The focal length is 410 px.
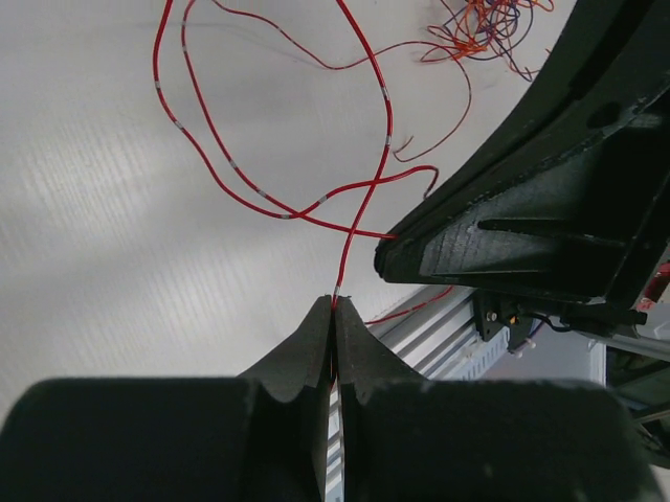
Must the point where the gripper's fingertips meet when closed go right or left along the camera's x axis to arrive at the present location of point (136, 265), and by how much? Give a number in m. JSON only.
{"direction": "left", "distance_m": 0.108}

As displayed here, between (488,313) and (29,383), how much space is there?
450mm

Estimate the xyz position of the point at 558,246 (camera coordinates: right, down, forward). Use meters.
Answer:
(0.087, -0.007, 0.145)

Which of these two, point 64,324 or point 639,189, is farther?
point 64,324

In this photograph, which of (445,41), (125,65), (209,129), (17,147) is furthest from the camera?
(445,41)

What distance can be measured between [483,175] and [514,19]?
1.395 ft

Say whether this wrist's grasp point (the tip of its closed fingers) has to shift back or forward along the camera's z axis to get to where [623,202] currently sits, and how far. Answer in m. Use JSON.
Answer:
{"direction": "back", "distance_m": 0.019}

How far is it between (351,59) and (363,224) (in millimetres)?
134

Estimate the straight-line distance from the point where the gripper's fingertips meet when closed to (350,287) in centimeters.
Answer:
20.8

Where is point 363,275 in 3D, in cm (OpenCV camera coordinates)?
(3.7, 1.0, 36.4)

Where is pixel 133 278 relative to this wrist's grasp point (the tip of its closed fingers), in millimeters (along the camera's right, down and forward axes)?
(-110, -9, 96)

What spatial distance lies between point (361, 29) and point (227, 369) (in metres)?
0.284

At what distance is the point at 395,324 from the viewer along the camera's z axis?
15.81 inches

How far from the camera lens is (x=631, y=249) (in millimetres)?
132

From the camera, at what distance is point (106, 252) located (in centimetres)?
23.5

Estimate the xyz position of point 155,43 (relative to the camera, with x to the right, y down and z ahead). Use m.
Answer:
(-0.095, -0.128, 0.234)

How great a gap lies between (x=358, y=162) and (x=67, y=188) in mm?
211

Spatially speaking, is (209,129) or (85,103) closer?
(85,103)

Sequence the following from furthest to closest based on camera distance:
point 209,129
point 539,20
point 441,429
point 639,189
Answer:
point 539,20
point 209,129
point 639,189
point 441,429

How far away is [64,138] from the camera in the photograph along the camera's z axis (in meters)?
0.214

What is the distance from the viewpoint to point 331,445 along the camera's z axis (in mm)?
94

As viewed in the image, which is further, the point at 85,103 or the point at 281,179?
the point at 281,179

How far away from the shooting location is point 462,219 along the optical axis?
134 mm

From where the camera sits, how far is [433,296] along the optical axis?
435 millimetres

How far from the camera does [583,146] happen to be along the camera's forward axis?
122 millimetres

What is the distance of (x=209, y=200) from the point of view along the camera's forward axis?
0.268 meters

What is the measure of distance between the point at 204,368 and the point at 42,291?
11.0cm
